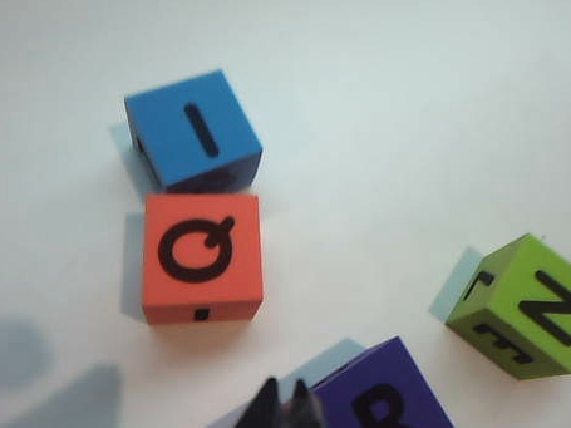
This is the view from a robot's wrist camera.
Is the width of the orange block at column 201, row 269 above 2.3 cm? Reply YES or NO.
YES

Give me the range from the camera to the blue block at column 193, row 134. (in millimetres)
274 mm

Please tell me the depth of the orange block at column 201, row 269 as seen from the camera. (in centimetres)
24.9 cm

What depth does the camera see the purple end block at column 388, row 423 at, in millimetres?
241 mm

